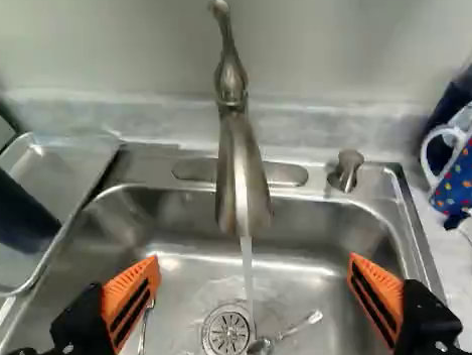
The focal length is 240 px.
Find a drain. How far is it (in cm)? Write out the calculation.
Position in the image: (227, 331)
Endpoints: (202, 333), (253, 333)
Apparent size = 253 − 202 = 51 px
True size ≈ 10.4 cm
Depth = focal length × true size ÷ apparent size = 240 × 10.4 ÷ 51 = 48.9 cm
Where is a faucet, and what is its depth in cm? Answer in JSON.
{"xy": [244, 209], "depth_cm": 19.4}
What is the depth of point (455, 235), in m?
0.38
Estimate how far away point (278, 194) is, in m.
0.44
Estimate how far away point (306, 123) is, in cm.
45.8
